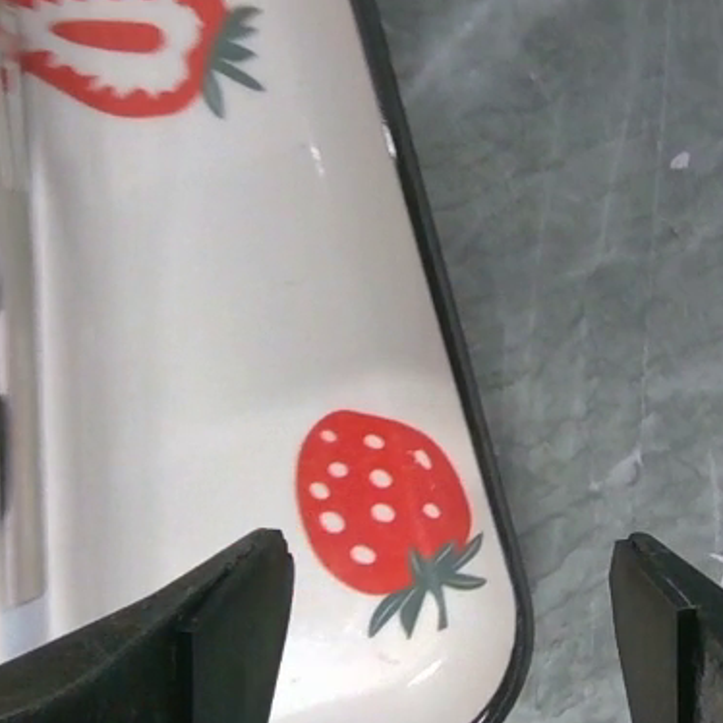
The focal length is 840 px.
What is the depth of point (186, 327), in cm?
21.3
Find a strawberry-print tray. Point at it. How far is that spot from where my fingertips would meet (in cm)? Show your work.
Where the fingertips would meet: pixel (448, 552), depth ≈ 14.9 cm
Strawberry-print tray: pixel (263, 401), depth ≈ 21.8 cm
Forward = object depth − fingertip depth = 21.8 − 14.9 = 6.9 cm
Right of the fingertips ≈ -5.1 cm
Down from the fingertips ≈ -3.0 cm
Total distance = √(forward² + right² + down²) = √(6.9² + (-5.1)² + (-3.0)²) = 9.1 cm
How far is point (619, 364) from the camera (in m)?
0.231
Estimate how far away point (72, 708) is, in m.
0.077
